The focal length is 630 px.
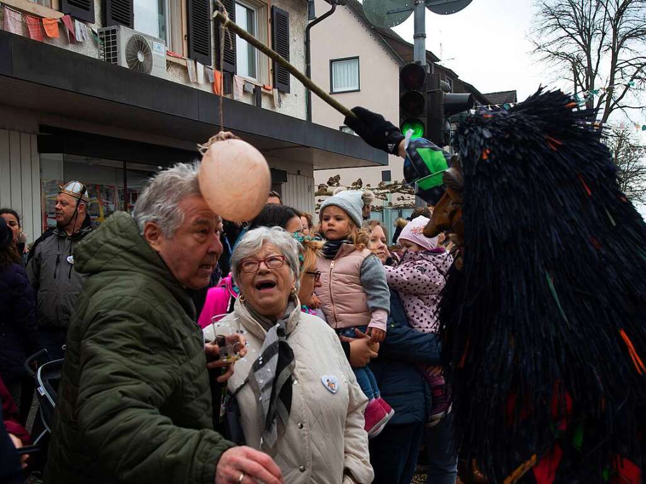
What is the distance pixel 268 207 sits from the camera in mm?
3471

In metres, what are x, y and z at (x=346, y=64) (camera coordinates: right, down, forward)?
(0.95, -7.04, 25.05)

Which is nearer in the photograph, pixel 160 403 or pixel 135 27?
pixel 160 403

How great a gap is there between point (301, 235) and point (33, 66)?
179 inches

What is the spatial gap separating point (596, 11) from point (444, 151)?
22.6m

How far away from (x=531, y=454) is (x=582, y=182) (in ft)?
2.50

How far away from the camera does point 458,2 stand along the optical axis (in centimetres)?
693

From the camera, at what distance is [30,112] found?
782 centimetres

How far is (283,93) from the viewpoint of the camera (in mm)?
12656

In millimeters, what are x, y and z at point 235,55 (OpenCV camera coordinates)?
(-1566, -3346, 11382)

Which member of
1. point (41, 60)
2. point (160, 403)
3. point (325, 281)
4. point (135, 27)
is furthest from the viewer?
point (135, 27)

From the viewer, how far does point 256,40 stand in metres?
2.15

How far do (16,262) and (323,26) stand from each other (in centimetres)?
2270

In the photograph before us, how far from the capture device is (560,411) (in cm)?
169

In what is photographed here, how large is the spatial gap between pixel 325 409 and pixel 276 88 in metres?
10.6

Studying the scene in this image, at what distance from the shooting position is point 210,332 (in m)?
2.59

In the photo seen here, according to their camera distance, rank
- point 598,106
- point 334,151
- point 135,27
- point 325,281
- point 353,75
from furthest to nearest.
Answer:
1. point 353,75
2. point 334,151
3. point 135,27
4. point 325,281
5. point 598,106

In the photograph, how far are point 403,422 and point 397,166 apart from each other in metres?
21.8

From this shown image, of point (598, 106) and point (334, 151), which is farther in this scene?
point (334, 151)

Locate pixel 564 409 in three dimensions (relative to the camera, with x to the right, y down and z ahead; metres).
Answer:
(0.64, 0.45, 1.68)

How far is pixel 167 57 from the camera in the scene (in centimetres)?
968

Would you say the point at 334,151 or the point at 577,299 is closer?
the point at 577,299

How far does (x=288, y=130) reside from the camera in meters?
10.8
